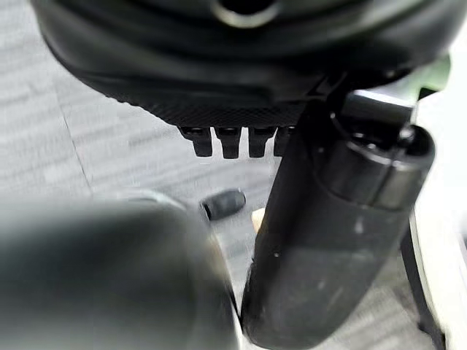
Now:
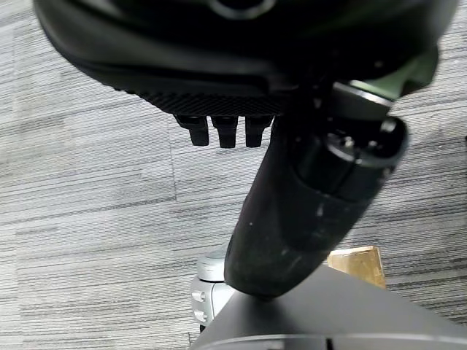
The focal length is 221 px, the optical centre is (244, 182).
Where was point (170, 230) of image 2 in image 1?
hidden
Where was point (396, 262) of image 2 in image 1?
hidden
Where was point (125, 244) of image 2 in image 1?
hidden
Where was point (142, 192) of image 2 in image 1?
[54, 197]
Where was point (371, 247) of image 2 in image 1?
hidden
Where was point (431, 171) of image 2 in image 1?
hidden
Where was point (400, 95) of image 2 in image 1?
on the gripper
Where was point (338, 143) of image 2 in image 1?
on the gripper
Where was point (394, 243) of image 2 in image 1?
hidden
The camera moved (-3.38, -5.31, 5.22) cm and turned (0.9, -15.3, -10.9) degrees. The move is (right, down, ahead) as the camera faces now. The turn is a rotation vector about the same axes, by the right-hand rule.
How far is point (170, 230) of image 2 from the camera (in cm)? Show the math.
Match in image 1: hidden, so can't triangulate
Depth by eye ≈ 58.2 cm
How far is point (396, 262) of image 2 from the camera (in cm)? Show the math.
Match in image 1: hidden, so can't triangulate
Depth by eye ≈ 49.9 cm
